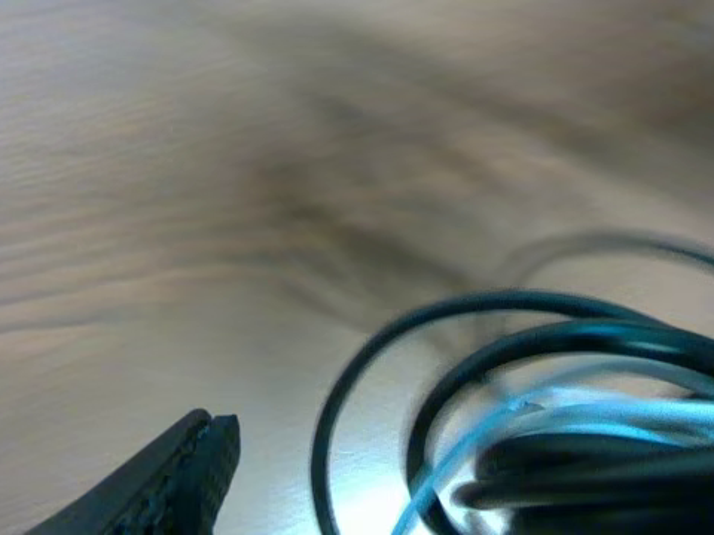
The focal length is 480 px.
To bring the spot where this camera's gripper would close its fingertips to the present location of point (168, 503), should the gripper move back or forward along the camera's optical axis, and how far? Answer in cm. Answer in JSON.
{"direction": "back", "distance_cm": 2.5}

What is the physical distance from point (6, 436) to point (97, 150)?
0.159 m

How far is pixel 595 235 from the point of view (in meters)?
0.276

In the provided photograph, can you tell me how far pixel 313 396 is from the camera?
0.254m

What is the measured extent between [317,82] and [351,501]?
0.236m

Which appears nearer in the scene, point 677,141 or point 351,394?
point 351,394

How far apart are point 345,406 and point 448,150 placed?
0.157m

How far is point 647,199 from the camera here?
0.282 m

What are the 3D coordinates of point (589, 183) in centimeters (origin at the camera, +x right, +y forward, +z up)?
(13.8, 28.3, 5.0)

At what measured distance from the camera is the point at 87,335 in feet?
0.845

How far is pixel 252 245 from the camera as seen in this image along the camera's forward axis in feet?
0.884

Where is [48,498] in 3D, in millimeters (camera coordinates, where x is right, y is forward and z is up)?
(-154, 241, -115)

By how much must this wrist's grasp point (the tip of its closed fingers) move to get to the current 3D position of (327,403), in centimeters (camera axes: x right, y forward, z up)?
(-1.6, 15.9, -3.8)

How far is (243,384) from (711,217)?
0.942ft

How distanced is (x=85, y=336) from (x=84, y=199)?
7.7cm

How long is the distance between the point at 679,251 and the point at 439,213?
14.2cm

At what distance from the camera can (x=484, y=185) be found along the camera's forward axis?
11.04 inches

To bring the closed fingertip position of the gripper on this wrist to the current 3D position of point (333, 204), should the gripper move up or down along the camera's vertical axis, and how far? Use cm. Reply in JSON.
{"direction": "up", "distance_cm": 7.0}

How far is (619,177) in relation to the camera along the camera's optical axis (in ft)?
0.932

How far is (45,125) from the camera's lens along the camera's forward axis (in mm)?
280

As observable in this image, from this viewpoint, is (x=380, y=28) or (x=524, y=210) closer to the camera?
(x=524, y=210)

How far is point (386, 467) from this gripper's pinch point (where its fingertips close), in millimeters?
169

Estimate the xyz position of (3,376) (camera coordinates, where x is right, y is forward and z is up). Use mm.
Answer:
(-184, 252, -57)

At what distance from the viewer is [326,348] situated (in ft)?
0.851
